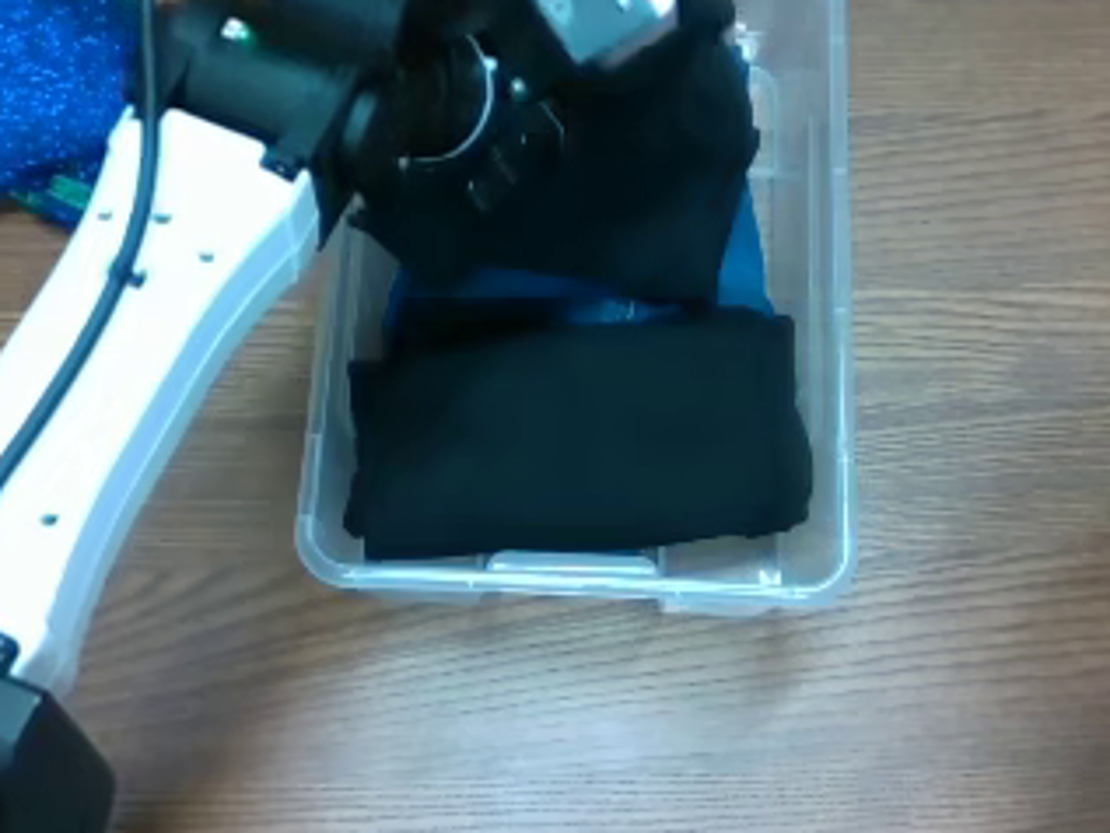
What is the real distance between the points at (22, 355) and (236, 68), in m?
0.12
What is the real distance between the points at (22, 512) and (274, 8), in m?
0.19
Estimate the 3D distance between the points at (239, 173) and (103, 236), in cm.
4.5
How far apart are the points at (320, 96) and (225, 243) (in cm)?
5.8
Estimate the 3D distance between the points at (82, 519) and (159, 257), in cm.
8.2
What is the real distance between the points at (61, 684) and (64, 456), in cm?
6.5
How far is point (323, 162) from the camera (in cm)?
51.0
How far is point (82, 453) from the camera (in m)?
0.45
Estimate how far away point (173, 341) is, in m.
0.47
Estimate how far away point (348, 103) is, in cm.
51.2
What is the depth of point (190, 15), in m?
0.52
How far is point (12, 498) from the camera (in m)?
0.44
